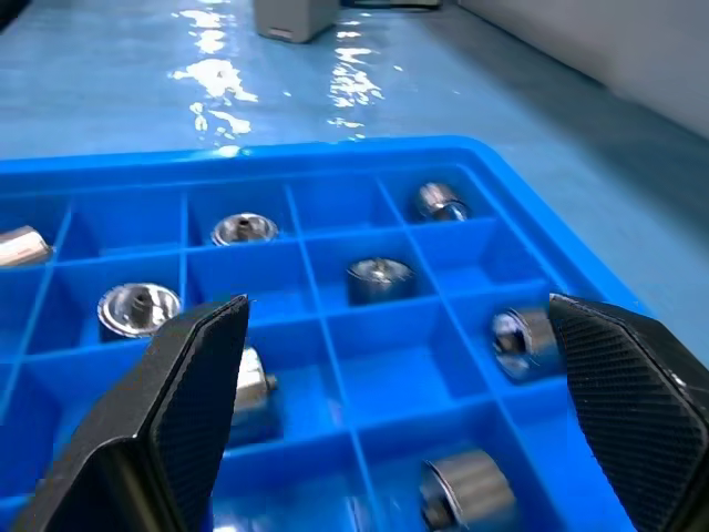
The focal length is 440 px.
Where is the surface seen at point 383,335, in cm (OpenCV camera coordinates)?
(1.5, 2.9, 18.6)

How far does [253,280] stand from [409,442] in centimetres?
10.1

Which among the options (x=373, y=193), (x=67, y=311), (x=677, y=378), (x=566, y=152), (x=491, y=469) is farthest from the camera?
(x=566, y=152)

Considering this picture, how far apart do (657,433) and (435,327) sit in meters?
0.122

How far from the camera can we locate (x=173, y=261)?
18.6 cm

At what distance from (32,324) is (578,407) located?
0.564ft

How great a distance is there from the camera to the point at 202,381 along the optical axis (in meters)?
0.072

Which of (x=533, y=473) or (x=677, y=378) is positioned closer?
(x=677, y=378)

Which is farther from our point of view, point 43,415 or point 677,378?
point 43,415

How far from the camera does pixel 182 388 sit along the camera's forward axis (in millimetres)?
66

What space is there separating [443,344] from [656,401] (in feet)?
0.384

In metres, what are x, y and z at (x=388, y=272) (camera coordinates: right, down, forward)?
(0.019, 0.003, 0.205)

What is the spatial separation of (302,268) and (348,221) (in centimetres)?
6.2

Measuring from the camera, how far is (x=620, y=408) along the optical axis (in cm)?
7.6

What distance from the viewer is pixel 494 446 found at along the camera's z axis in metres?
0.151

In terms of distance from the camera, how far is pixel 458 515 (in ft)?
0.418

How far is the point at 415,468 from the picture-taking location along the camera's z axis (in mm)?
154

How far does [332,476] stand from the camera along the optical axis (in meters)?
0.147

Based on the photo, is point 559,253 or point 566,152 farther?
point 566,152

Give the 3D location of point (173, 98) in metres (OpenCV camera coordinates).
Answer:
(-0.158, -0.152, 0.393)

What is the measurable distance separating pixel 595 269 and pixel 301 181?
5.70 inches

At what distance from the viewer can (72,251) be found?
195mm

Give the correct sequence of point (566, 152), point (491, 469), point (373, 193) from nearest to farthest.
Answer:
point (491, 469) → point (373, 193) → point (566, 152)
